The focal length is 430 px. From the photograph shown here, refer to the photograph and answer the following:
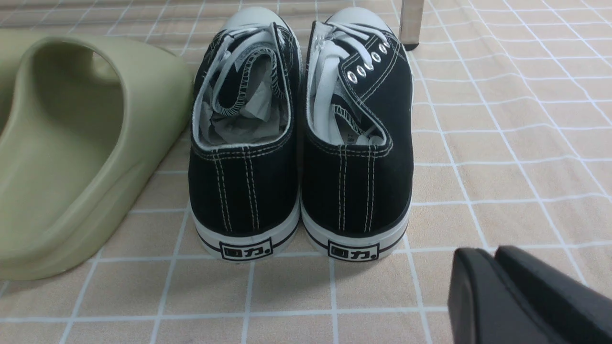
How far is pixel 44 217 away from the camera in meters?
0.28

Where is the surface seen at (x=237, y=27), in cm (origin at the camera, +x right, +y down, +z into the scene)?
(-5.0, -9.8, 27.8)

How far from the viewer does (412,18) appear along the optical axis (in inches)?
18.42

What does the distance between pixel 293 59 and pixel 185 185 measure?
127 millimetres

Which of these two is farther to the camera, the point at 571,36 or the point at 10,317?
the point at 571,36

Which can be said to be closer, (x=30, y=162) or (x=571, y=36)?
(x=30, y=162)

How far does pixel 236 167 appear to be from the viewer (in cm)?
21.5

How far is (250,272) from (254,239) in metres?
0.03

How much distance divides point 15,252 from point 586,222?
0.35 m

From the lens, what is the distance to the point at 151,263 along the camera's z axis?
0.894 feet

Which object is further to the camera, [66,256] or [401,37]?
[401,37]

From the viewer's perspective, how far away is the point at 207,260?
0.27 m

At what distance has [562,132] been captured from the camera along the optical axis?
0.36 meters

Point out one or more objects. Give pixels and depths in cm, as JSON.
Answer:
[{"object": "shoe rack", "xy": [410, 24], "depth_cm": 47.2}]

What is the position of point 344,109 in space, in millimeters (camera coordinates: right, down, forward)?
(16, -38, 234)

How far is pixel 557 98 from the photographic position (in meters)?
0.40

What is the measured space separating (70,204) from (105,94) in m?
0.15

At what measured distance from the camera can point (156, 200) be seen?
312mm
